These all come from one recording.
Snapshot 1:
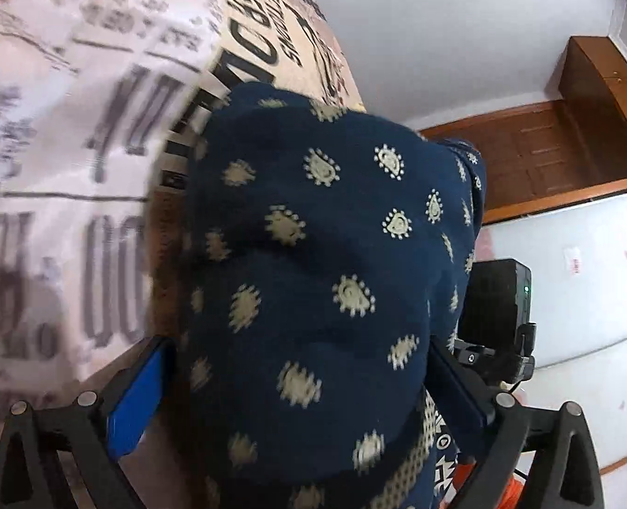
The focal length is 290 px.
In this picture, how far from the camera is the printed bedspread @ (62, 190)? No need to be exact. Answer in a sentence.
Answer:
The range from the camera to the printed bedspread @ (62, 190) is 0.08 meters.
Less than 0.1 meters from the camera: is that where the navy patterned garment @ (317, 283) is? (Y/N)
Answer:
Y
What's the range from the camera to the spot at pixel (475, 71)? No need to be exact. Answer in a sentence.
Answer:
Measured from the camera, the spot at pixel (475, 71) is 1.41 meters away.
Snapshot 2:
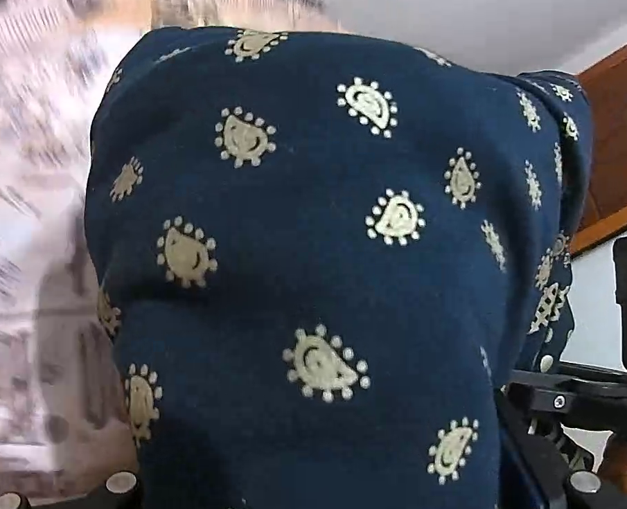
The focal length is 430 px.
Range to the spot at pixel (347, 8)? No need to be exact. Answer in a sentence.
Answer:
By my estimate, the spot at pixel (347, 8) is 1.41 meters from the camera.
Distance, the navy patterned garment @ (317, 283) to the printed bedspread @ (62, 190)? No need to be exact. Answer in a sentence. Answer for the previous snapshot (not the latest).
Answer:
The direct distance between the navy patterned garment @ (317, 283) and the printed bedspread @ (62, 190) works out to 0.11 meters.
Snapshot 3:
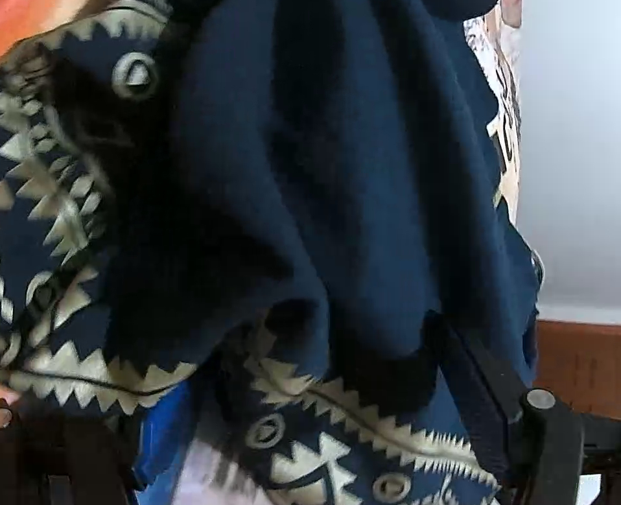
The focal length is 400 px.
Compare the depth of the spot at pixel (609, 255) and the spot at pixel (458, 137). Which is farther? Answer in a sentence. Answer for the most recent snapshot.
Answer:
Measured from the camera, the farther of the spot at pixel (609, 255) and the spot at pixel (458, 137) is the spot at pixel (609, 255).
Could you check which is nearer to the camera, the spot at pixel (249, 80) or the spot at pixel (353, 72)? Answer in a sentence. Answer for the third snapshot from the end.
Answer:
Looking at the spot at pixel (249, 80) and the spot at pixel (353, 72), what sits nearer the lens is the spot at pixel (249, 80).
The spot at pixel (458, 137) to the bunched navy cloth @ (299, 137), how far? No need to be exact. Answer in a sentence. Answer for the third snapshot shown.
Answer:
Going straight from the spot at pixel (458, 137) to the bunched navy cloth @ (299, 137) covers 0.04 meters.
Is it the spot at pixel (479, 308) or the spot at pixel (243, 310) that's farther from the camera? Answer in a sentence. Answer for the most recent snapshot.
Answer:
Out of the spot at pixel (479, 308) and the spot at pixel (243, 310), the one further from the camera is the spot at pixel (479, 308).
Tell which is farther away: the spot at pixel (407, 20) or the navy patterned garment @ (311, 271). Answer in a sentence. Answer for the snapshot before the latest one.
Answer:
Of the spot at pixel (407, 20) and the navy patterned garment @ (311, 271), the one sitting further away is the spot at pixel (407, 20).
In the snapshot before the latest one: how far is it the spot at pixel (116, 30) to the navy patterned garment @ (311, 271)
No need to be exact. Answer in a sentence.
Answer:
The 3D distance between the spot at pixel (116, 30) and the navy patterned garment @ (311, 271) comes to 0.33 meters.
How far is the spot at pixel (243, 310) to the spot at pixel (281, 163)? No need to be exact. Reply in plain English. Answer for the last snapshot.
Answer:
Straight-line distance, the spot at pixel (243, 310) to the spot at pixel (281, 163): 0.04 meters.
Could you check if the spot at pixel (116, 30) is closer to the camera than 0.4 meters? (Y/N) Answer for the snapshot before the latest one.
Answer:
Y
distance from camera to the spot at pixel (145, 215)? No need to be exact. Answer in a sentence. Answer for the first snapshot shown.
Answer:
The spot at pixel (145, 215) sits 0.11 meters from the camera.
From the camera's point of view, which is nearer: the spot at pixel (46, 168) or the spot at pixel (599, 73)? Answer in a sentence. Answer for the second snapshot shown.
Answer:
Of the spot at pixel (599, 73) and the spot at pixel (46, 168), the one nearer the lens is the spot at pixel (46, 168).
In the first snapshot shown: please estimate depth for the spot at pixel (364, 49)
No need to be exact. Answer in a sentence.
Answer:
The range from the camera to the spot at pixel (364, 49) is 1.29 meters.
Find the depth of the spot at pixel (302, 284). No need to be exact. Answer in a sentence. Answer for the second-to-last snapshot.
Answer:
The depth of the spot at pixel (302, 284) is 0.07 meters.
